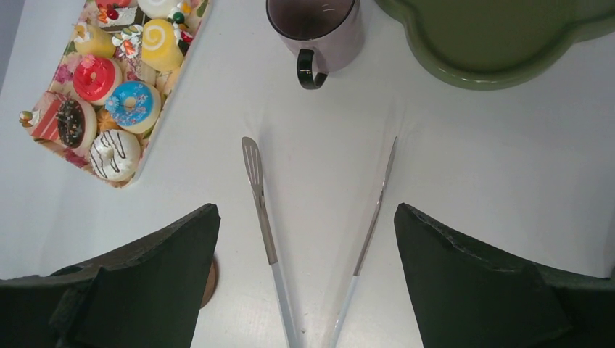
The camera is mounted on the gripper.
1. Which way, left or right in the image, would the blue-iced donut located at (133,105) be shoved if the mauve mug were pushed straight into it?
Left.
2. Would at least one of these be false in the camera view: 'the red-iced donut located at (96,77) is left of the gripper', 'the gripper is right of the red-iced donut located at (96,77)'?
No.
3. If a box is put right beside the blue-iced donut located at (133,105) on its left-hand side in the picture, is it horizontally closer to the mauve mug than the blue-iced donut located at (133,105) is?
No.
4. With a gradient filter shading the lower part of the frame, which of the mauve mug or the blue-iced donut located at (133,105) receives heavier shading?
The blue-iced donut.
